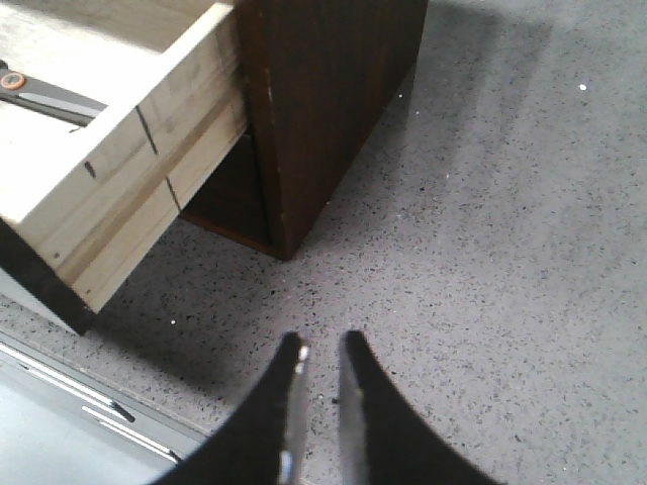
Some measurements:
<question>Is the spot at pixel (521, 316) more in the foreground than the spot at pixel (574, 47)?</question>
<answer>yes</answer>
<question>Distance of the spot at pixel (251, 469) from the lens? Measure in centimetres.</question>
<answer>around 6.4cm</answer>
<question>Less than 85cm between the lens and the spot at pixel (408, 26)?</question>
<answer>yes</answer>
<question>From this vantage point, how far off is the spot at pixel (453, 55)? Measure in centimetres.</question>
<answer>around 46.0cm</answer>
<question>Find the depth of the spot at pixel (294, 46). Measure in centimetres.</question>
<answer>around 21.8cm</answer>
<question>How far back from the lens is the spot at pixel (513, 429)? Measure in centimetres.</question>
<answer>around 26.9cm</answer>
<question>Could you tell me how far apart the spot at pixel (294, 46) and the spot at pixel (251, 469) really are? Measure in centimetres.</question>
<answer>around 19.1cm</answer>
